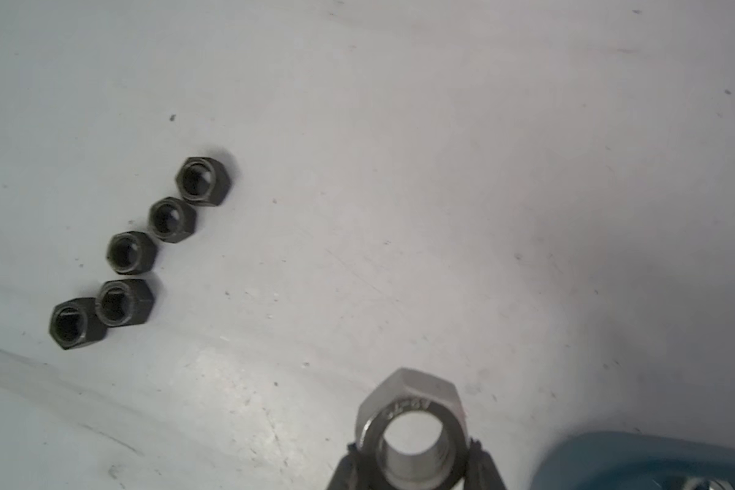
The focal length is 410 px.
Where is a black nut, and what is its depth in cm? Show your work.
Pixel: (204, 180)
Edge pixels: (176, 181), (230, 181)
Size in pixels = 230 - 176 = 54 px
Actual size ~ 2.8 cm
Distance from the camera = focal length * actual size / size in pixels = 410 * 2.8 / 54 = 21.3 cm
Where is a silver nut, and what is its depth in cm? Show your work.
Pixel: (412, 479)
Edge pixels: (357, 444), (465, 428)
Size in pixels = sqrt((465 - 357)**2 + (444 - 428)**2) = 109 px
Actual size ~ 2.4 cm
Distance from the camera = focal length * actual size / size in pixels = 410 * 2.4 / 109 = 9.0 cm
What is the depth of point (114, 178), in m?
0.24
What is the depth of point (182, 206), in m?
0.22
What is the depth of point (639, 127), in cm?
21.3
